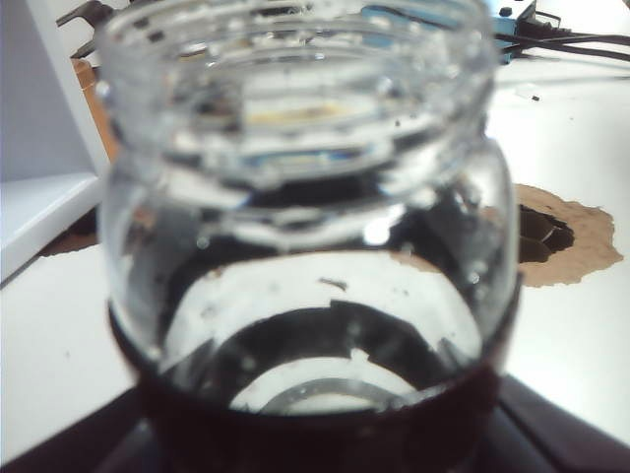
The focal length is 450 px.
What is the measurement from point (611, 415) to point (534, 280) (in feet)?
0.194

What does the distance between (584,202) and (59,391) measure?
25.2cm

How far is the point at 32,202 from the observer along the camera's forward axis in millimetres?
225

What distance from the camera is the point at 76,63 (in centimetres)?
25.1

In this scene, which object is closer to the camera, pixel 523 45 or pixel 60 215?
pixel 60 215

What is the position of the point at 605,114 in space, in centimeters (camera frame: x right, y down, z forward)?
(18.9, -8.2, 30.1)

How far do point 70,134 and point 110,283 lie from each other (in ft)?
0.272

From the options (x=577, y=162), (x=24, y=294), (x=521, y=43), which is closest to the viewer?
(x=24, y=294)

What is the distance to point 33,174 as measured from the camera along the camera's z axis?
239mm

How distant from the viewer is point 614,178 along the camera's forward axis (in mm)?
244

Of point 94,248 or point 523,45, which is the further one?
point 523,45

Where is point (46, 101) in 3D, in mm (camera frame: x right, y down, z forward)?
(-135, -67, 219)

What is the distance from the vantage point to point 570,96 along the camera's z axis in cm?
32.6

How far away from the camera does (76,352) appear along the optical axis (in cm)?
18.4

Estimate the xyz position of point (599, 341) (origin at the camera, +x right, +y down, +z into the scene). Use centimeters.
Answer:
(9.9, 3.7, 16.1)

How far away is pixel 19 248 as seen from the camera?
0.207m

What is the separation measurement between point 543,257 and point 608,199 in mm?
66

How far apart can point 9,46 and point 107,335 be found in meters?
0.138

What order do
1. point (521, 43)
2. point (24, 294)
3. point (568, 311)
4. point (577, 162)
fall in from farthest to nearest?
point (521, 43) → point (577, 162) → point (24, 294) → point (568, 311)

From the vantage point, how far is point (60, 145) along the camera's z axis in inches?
9.18

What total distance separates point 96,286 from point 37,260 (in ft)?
0.131

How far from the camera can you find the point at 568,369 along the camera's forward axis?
0.155m

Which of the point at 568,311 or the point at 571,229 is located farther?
the point at 571,229
